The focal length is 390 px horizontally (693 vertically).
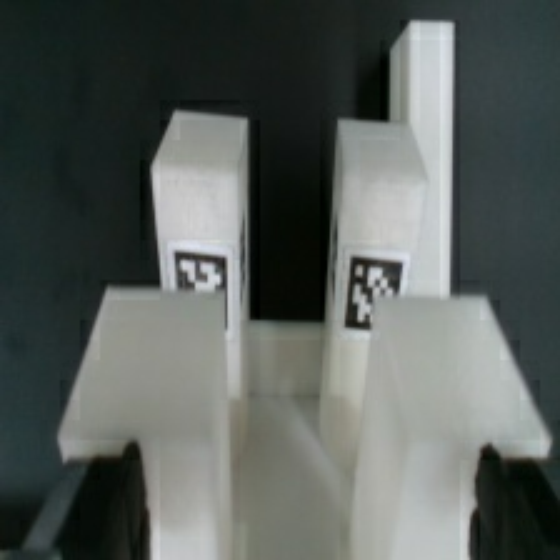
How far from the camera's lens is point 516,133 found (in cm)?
21.7

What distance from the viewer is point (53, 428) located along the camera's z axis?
0.682 feet

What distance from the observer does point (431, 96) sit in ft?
0.59

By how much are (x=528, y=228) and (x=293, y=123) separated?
0.13 m

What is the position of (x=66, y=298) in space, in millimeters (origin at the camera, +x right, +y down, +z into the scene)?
(-114, 7, 207)

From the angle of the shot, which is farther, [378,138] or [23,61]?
[23,61]

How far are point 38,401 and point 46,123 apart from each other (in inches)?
3.20

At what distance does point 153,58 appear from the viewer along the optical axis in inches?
8.12

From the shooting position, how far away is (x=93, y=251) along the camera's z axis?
0.21 meters

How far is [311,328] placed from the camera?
205 mm

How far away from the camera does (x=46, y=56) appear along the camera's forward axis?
0.20 meters

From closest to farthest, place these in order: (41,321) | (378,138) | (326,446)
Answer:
(378,138)
(326,446)
(41,321)

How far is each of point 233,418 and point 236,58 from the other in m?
0.11

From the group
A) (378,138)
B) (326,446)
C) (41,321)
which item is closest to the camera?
(378,138)

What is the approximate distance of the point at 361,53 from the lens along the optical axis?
211mm

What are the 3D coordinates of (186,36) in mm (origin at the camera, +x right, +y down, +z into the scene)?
(-51, -70, 207)

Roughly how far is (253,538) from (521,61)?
0.648ft

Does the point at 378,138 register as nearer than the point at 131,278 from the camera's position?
Yes

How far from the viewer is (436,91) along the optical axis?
0.18 meters

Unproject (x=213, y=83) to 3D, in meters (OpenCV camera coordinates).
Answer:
(-0.037, -0.057, 0.208)

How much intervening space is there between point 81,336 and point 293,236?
4.55 inches

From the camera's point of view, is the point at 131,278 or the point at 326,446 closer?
the point at 326,446
